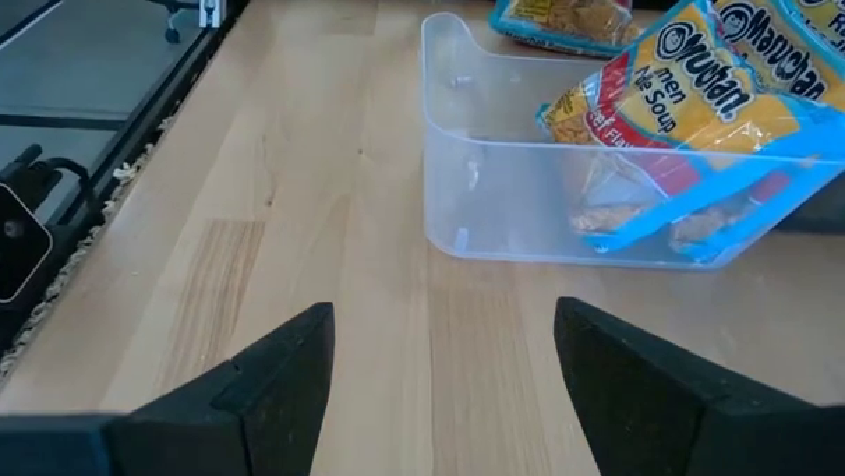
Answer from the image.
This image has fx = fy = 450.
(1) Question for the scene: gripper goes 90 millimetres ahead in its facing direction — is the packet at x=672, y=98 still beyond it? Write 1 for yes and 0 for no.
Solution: 1
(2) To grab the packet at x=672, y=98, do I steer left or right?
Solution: Right.
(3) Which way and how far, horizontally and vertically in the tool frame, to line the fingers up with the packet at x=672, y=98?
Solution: 124 millimetres to the right; 48 millimetres up.
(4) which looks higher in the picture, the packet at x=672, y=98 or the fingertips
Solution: The packet at x=672, y=98.
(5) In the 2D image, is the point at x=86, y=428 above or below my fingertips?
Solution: Below.
